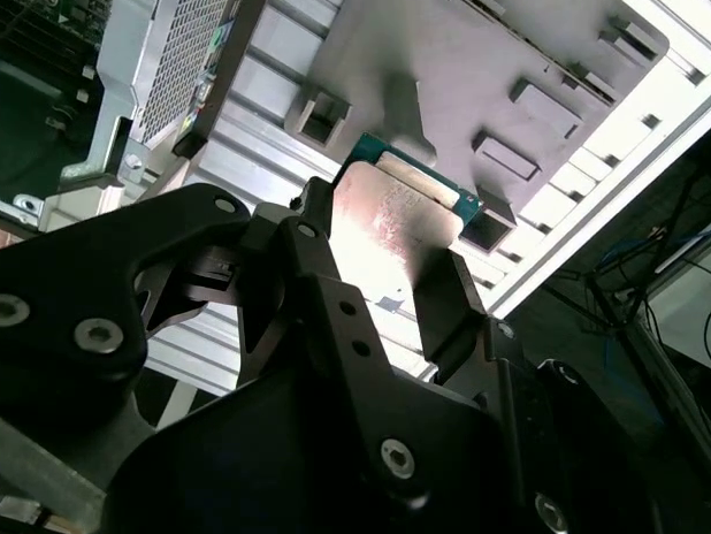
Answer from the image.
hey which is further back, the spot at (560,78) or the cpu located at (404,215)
spot at (560,78)
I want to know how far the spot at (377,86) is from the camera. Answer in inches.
13.9
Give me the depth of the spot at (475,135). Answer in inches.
14.6
